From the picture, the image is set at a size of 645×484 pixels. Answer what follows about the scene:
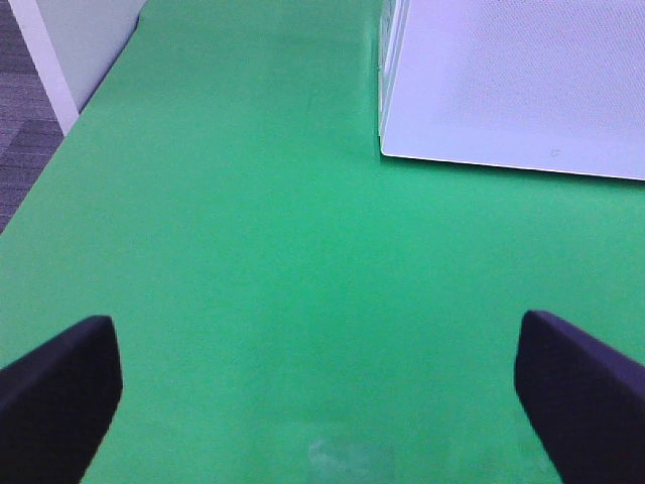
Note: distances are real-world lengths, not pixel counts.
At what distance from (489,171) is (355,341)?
26.7 cm

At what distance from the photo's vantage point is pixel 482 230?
19.54 inches

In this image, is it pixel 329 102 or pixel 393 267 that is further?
pixel 329 102

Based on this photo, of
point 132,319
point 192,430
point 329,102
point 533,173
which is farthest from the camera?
point 329,102

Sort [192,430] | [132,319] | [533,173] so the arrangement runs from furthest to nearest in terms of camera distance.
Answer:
[533,173]
[132,319]
[192,430]

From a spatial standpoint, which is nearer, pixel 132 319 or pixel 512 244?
pixel 132 319

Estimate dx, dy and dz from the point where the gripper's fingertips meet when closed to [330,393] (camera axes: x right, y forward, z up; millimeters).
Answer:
(7, 255, -99)

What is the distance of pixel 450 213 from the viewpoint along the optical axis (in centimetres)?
51.1

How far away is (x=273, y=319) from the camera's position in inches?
16.46

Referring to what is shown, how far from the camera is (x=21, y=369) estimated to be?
0.090m

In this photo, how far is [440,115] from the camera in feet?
1.646

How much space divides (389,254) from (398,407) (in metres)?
0.146

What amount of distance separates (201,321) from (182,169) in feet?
0.631

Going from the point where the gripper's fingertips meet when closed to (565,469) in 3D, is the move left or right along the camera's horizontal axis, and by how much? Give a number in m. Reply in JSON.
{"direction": "right", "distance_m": 0.052}

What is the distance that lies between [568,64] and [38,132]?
210.7 centimetres

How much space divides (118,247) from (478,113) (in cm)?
37.1

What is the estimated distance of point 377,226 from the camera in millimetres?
495

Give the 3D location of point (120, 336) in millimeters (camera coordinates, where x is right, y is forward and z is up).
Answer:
(-161, 403, -93)

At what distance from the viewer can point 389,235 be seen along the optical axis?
1.599 feet

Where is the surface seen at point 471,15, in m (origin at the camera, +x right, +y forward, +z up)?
(0.126, 0.421, 0.172)

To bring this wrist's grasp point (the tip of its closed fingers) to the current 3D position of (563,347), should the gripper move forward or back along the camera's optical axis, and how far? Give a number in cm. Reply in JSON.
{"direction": "back", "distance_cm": 1.9}

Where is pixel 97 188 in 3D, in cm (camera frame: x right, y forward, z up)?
(-22.9, 51.4, 3.3)

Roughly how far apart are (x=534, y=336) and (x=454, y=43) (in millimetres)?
381

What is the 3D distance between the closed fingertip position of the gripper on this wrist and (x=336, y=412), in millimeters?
269

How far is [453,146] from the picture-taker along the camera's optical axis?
0.534 m

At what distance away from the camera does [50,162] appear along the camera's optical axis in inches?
21.19

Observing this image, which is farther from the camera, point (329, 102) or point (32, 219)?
point (329, 102)
